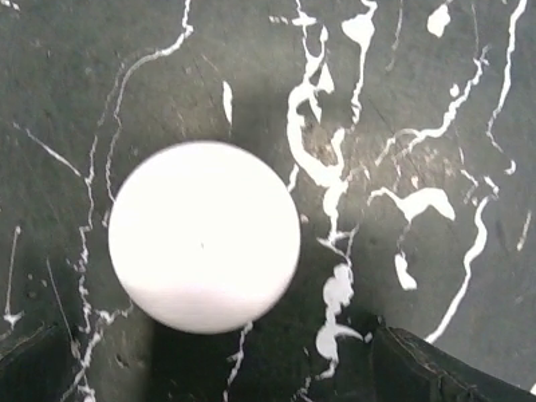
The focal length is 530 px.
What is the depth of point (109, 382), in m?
0.159
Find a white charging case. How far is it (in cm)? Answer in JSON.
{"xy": [204, 235], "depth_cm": 13.0}
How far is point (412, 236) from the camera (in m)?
0.151
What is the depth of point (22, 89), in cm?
14.0
